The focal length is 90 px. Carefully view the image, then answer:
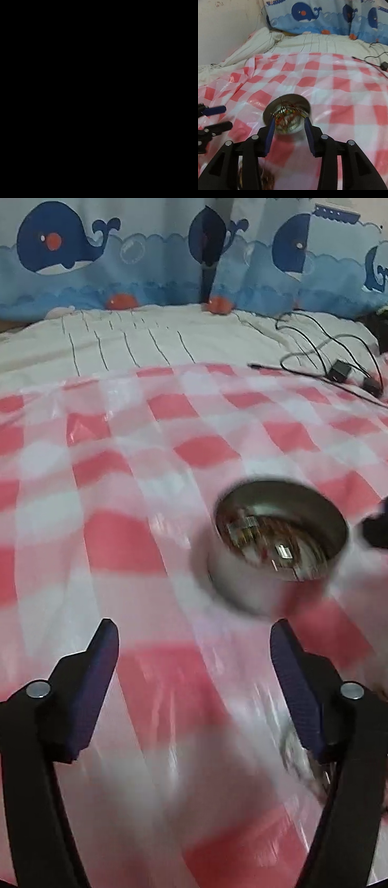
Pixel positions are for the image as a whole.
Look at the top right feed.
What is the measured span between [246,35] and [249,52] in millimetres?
348

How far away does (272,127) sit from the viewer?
4.09 inches

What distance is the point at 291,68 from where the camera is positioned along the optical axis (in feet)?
1.255

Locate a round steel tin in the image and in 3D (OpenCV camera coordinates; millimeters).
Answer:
[287, 115], at (-12, 44, 195)

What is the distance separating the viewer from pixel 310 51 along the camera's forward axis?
526 millimetres

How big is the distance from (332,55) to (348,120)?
1.050 feet

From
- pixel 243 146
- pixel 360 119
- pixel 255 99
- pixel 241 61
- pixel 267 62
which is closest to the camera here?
pixel 243 146

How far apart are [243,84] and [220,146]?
0.247 m

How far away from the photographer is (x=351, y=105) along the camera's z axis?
0.599 feet

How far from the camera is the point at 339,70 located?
29.4 cm

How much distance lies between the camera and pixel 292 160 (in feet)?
0.433

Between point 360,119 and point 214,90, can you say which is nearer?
point 360,119

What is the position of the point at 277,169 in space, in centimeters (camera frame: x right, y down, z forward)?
(-2.7, 13.3, 12.2)

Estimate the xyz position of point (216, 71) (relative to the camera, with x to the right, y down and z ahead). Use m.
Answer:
(-0.466, -0.149, 0.399)

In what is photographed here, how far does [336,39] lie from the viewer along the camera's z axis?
55.8 centimetres

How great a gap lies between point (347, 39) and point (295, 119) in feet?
2.474

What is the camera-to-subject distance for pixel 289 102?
21.8cm
